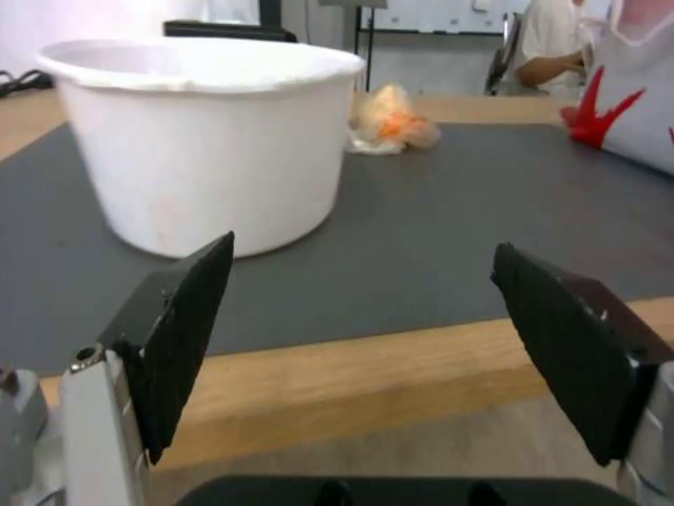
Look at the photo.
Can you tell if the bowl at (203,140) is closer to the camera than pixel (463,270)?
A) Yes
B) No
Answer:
A)
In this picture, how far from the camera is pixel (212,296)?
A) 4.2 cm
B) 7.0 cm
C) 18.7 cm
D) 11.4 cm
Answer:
D)
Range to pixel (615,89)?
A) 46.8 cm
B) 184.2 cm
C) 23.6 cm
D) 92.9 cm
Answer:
A)
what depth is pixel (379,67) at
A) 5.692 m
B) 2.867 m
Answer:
B)
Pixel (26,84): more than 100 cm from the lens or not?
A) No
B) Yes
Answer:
A)
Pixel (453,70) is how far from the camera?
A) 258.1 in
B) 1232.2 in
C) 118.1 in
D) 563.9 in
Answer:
C)
